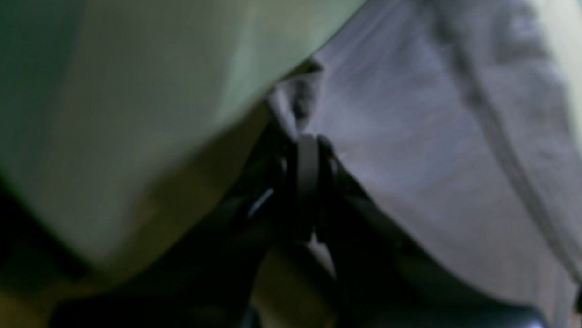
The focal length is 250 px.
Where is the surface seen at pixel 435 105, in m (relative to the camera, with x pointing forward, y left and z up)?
(0.224, -0.129, 0.052)

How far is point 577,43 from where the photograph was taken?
0.318 meters

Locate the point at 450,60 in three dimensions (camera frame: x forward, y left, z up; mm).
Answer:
(229, -146, 95)

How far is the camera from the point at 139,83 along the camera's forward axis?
0.142m

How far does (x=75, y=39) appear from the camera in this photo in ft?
0.434

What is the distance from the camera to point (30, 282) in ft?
0.395

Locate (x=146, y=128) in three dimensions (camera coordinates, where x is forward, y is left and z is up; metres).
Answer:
(0.142, 0.080, 0.019)

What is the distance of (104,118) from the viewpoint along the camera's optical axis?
0.444ft

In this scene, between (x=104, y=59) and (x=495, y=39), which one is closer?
(x=104, y=59)

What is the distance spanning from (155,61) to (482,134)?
0.283 meters

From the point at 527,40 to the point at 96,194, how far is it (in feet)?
1.320

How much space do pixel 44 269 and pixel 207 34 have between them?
150mm

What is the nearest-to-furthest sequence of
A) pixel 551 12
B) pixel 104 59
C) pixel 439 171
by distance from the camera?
pixel 104 59
pixel 439 171
pixel 551 12

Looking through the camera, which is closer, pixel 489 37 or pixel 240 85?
pixel 240 85

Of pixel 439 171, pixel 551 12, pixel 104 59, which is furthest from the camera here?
pixel 551 12

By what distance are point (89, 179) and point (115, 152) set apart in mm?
18

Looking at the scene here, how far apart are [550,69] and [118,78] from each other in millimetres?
422

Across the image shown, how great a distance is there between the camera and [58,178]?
0.127m

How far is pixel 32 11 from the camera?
12.7 centimetres

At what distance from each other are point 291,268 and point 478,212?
0.196 metres

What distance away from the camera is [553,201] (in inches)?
10.78

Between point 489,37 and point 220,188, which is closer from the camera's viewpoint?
point 220,188

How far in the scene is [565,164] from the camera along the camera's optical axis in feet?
0.935
